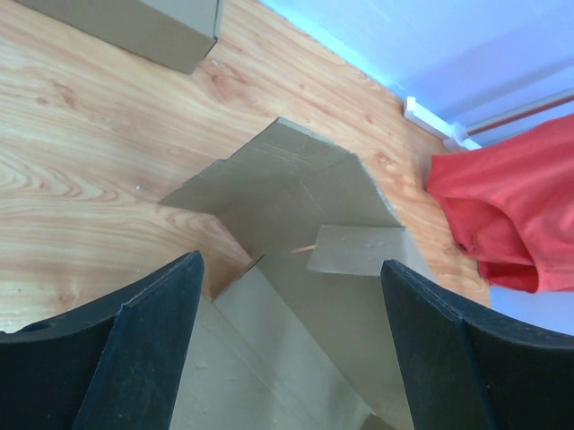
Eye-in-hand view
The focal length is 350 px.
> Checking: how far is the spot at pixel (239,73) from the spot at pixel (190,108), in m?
Just about 0.092 meters.
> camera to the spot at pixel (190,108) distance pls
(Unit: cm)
Around 38.1 centimeters.
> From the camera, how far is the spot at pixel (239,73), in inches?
17.1 inches from the camera.
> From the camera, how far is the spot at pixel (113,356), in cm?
It's roughly 7.7 centimeters from the lens.
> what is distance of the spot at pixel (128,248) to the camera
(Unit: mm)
About 313 millimeters.
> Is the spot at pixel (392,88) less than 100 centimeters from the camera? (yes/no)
yes
